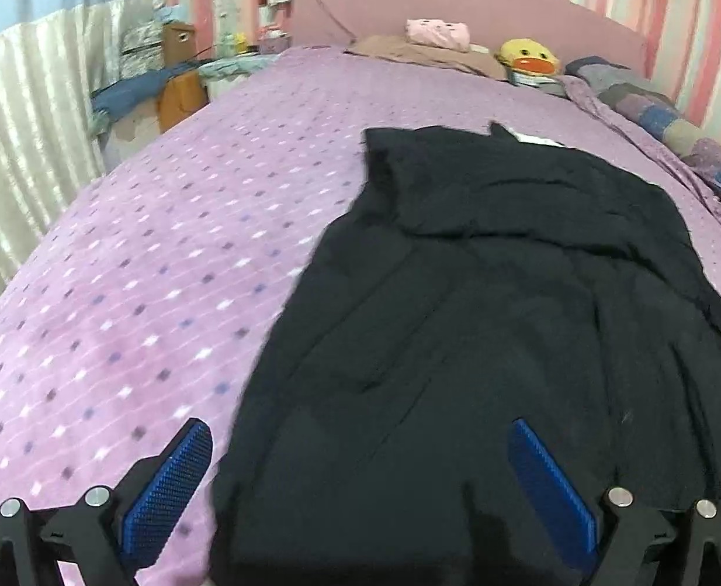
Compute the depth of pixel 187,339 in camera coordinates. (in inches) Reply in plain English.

Pixel 187,339 is at a depth of 9.9 inches.

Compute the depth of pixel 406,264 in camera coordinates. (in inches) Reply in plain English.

Pixel 406,264 is at a depth of 11.5 inches.

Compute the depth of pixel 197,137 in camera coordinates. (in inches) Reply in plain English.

Pixel 197,137 is at a depth of 21.8 inches.

